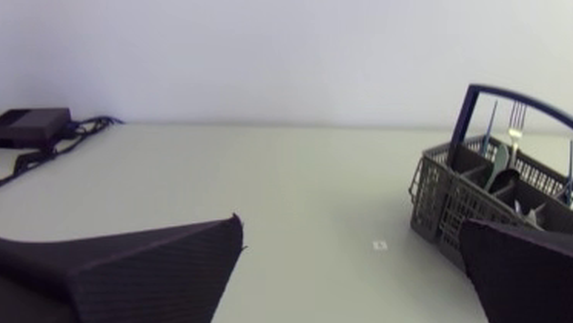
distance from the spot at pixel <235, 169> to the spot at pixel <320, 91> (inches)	10.4
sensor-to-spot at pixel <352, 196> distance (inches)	21.4
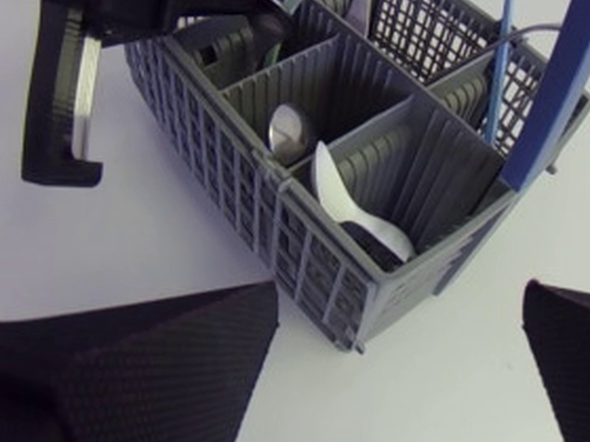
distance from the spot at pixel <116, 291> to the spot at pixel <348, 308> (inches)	6.1
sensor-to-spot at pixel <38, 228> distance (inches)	11.3
